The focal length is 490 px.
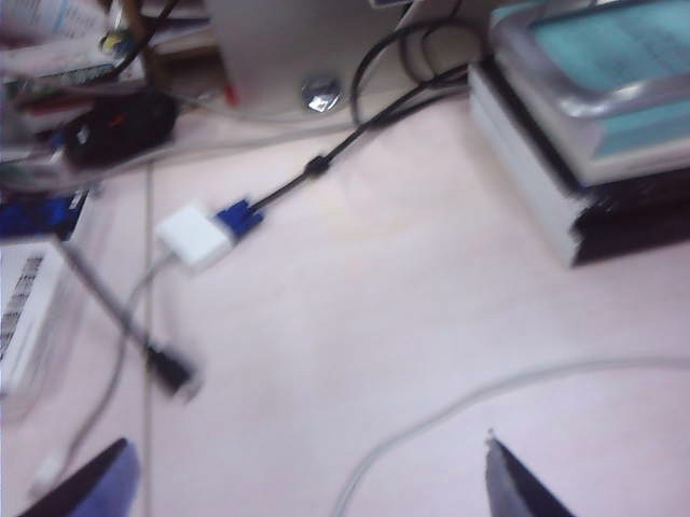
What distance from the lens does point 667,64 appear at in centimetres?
36.6

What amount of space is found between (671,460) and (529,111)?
0.28 meters

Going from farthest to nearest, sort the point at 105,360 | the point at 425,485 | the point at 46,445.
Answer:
the point at 105,360
the point at 46,445
the point at 425,485

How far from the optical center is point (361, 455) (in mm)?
306

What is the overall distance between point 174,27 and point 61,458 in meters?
0.41

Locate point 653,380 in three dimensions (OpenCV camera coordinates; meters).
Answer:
(0.195, 0.079, 0.320)

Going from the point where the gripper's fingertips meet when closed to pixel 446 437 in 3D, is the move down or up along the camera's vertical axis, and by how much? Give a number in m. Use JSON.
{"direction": "down", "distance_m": 0.074}

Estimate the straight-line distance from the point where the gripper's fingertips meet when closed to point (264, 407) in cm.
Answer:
24.8

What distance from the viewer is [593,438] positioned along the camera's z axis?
30.1 centimetres

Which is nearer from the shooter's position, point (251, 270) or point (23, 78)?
point (251, 270)

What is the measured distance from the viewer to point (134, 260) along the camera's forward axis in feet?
1.37

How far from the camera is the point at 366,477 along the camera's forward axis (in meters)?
0.30

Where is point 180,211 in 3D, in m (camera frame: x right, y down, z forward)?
(-0.152, -0.042, 0.429)

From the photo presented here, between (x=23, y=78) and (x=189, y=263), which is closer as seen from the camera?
(x=189, y=263)

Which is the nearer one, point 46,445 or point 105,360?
point 46,445

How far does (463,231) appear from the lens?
0.41 meters

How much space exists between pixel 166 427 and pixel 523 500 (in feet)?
0.98

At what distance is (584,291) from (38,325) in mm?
402

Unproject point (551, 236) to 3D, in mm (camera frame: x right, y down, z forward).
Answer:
(158, -19, 393)

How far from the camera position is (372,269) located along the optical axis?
393mm

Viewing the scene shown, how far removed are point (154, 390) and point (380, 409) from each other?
0.16 meters

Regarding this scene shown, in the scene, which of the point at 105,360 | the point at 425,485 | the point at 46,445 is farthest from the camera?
the point at 105,360

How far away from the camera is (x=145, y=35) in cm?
50.3

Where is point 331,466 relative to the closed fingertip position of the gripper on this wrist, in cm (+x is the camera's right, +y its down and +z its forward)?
(-0.5, 9.0, 20.8)

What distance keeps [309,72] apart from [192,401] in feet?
1.13

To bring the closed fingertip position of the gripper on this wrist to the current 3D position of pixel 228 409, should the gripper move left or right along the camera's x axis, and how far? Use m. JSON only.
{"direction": "left", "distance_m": 0.076}

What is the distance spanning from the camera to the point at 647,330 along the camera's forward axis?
0.34 meters
